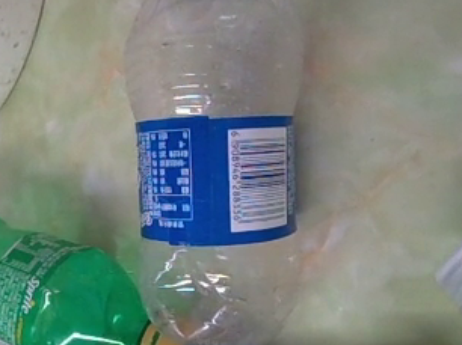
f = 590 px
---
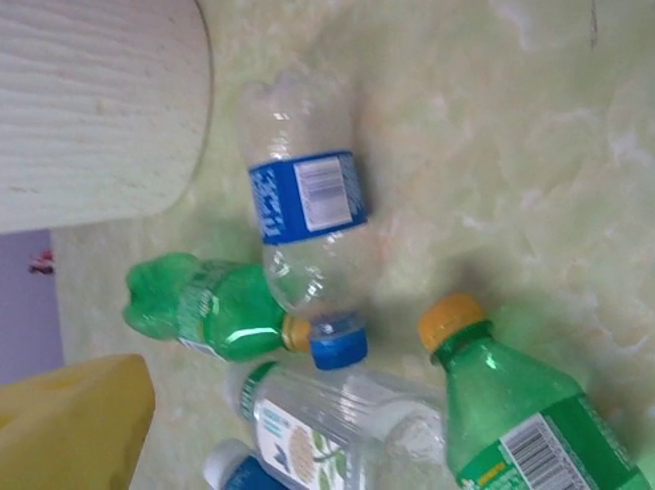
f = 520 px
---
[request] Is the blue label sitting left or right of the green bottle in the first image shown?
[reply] Right.
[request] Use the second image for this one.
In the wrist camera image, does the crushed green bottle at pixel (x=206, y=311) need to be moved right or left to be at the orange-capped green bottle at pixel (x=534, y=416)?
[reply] Right.
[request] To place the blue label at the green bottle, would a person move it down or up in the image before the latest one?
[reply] Down.
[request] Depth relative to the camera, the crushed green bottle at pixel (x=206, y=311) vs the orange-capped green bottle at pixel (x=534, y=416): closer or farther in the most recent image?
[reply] Farther.
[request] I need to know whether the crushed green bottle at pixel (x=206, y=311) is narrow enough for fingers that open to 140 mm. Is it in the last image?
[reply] Yes.
